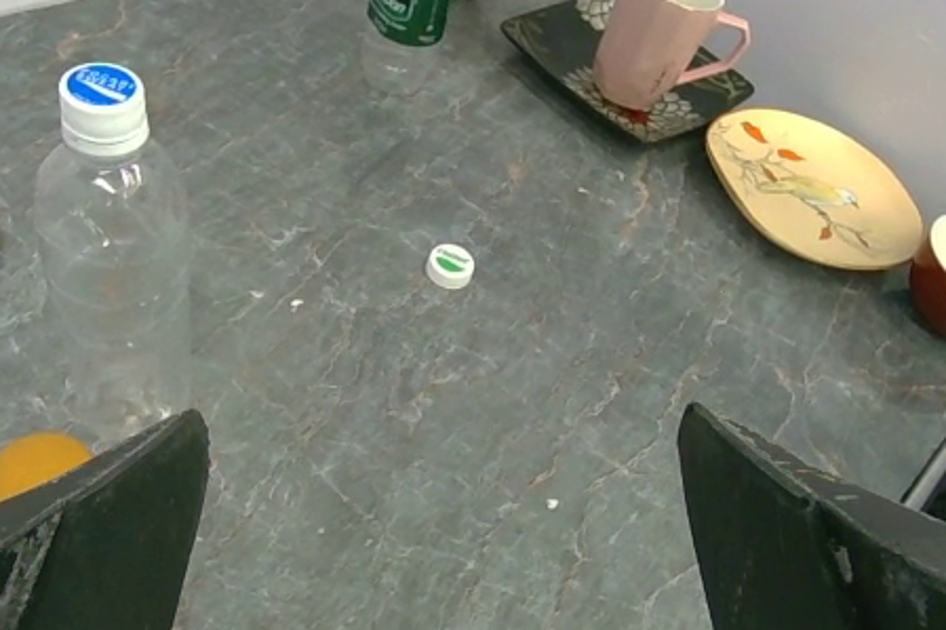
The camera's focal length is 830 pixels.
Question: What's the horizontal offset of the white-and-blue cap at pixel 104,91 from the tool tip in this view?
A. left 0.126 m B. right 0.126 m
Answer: A

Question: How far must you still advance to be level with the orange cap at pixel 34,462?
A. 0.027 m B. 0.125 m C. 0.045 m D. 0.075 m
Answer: D

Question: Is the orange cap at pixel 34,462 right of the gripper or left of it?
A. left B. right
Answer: A

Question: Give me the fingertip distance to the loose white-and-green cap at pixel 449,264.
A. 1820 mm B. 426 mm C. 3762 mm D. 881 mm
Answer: B

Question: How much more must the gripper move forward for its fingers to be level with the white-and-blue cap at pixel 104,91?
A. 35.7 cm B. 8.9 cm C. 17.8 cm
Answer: C

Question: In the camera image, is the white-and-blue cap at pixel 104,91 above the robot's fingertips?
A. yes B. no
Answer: A

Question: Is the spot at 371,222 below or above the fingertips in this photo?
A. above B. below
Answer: A

